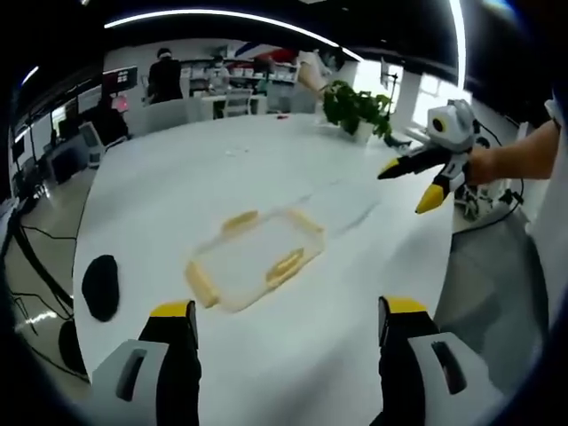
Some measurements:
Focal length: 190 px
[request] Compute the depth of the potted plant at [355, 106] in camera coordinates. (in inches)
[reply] Approximately 27.4 inches.
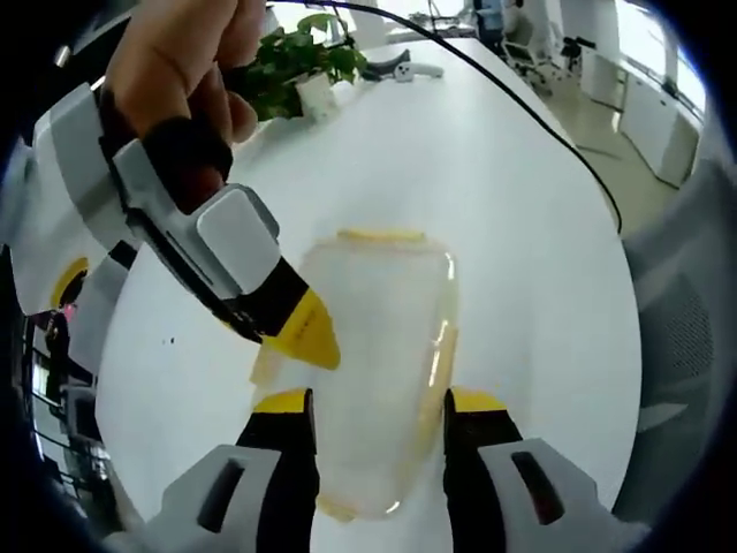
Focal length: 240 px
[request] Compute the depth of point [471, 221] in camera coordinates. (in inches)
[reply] Approximately 9.1 inches.
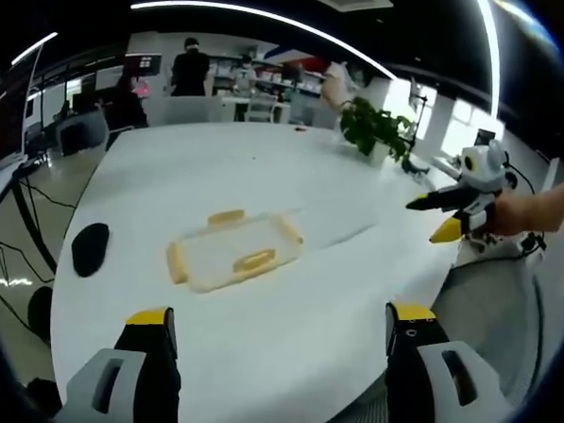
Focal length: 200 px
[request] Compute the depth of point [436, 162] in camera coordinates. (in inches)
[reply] Approximately 128.8 inches.
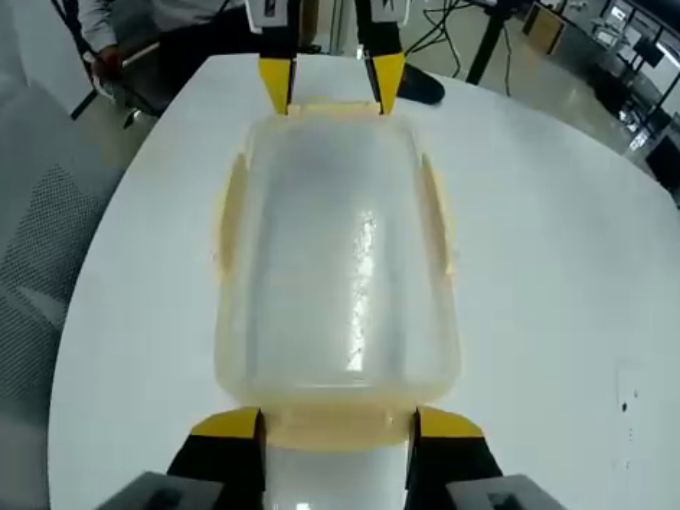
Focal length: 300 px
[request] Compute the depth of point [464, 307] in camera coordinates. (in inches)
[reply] Approximately 9.4 inches.
